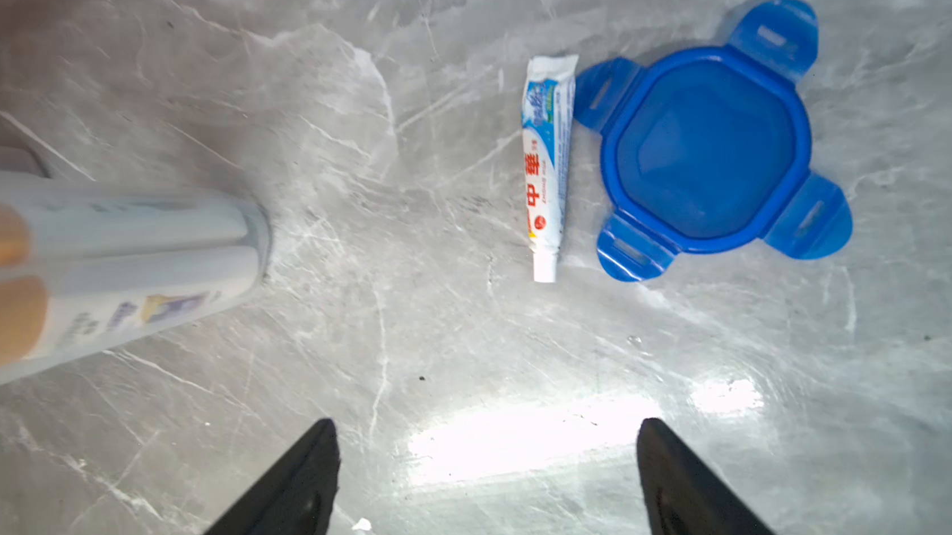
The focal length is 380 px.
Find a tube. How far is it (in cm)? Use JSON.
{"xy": [550, 74], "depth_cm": 19.0}
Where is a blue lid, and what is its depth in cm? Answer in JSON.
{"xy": [700, 121], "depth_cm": 17.4}
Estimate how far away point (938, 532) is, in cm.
16.4
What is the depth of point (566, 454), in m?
0.203
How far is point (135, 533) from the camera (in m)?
0.288
